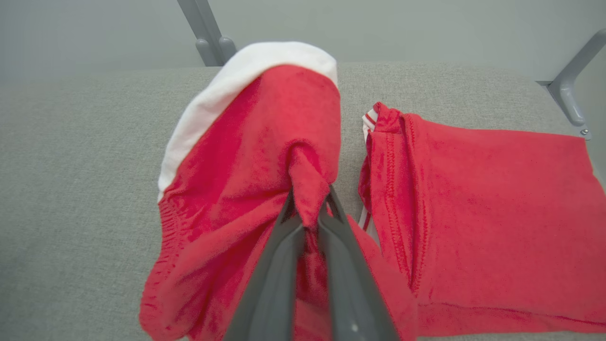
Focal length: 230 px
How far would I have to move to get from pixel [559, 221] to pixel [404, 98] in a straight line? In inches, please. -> The distance is about 7.1 inches.
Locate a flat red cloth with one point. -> [492, 213]
